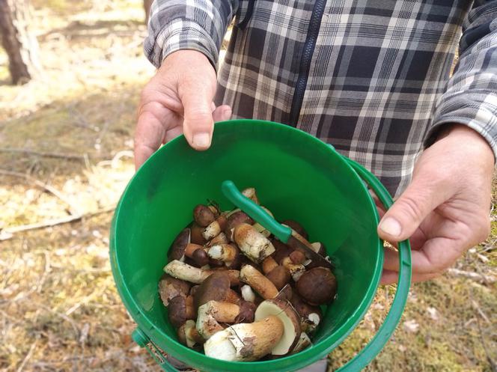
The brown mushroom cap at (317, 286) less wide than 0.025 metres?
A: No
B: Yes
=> A
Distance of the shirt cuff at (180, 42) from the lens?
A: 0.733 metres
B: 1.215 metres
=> A
